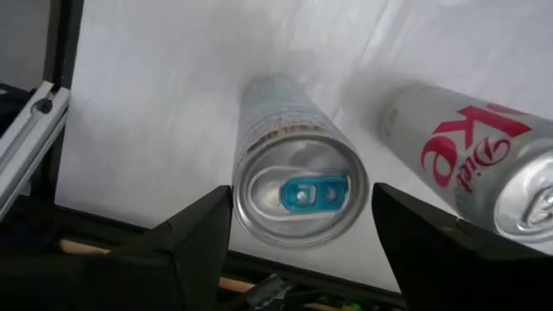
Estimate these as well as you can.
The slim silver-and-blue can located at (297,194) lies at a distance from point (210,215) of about 3.7 cm.
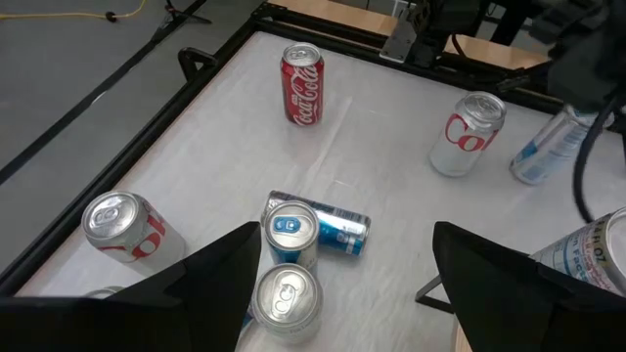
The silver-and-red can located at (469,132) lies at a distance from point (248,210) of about 31.4 cm.
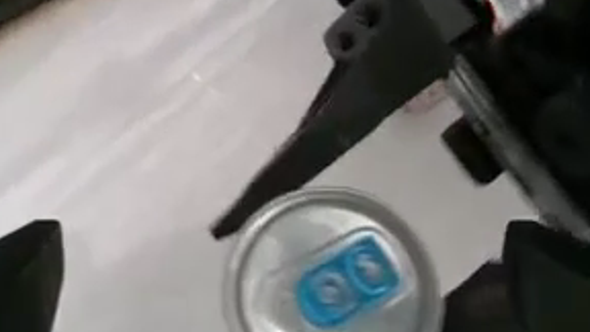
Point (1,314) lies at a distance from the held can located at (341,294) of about 9.3 cm.
